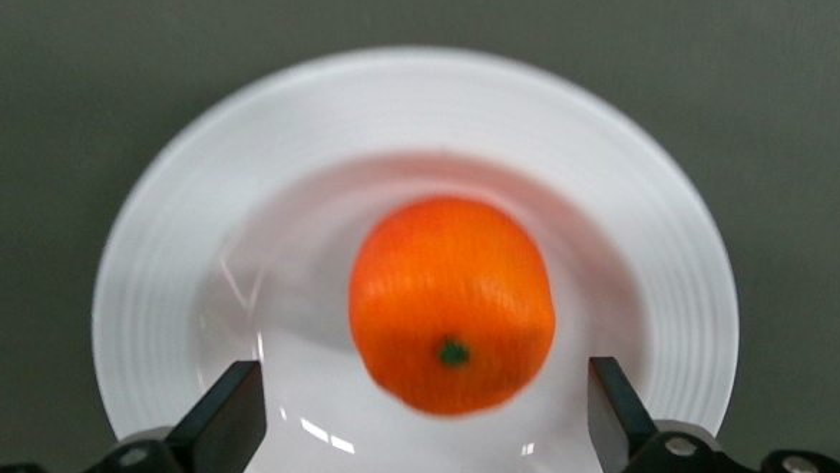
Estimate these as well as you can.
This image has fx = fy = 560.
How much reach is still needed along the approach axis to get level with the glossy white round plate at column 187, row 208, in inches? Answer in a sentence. In the gripper's forward direction, the gap from the tips to the glossy white round plate at column 187, row 208 measures 0.6 in.
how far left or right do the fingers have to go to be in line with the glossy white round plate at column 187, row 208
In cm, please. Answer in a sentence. The horizontal offset in the image from the tool tip to the glossy white round plate at column 187, row 208 is 7.7 cm to the left.
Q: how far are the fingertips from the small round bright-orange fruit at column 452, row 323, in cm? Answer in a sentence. Distance from the claw tips to the small round bright-orange fruit at column 452, row 323 is estimated at 2.5 cm.
